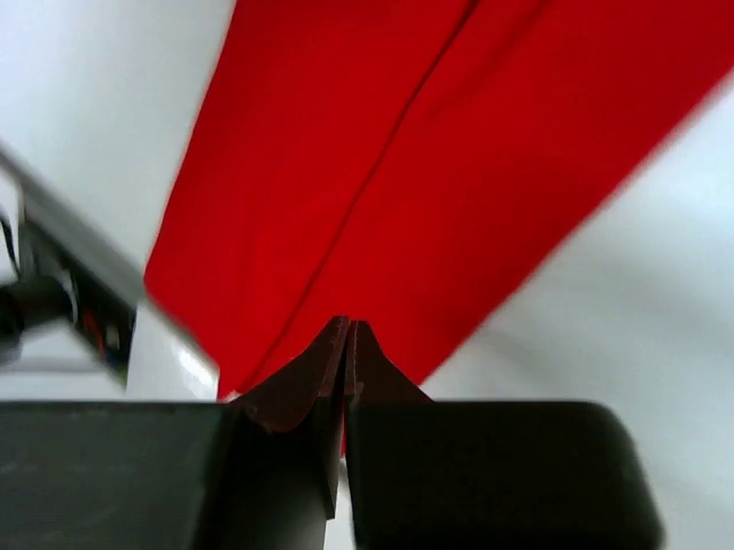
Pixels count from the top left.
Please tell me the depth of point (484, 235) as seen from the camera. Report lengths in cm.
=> Roughly 23.5 cm.
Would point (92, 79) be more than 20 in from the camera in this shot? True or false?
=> false
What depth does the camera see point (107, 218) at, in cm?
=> Maybe 41.7 cm.
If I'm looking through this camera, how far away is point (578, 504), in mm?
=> The camera is 31 mm from point (578, 504).
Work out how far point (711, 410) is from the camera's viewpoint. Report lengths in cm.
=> The depth is 20.4 cm.
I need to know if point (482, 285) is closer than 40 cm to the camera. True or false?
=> true
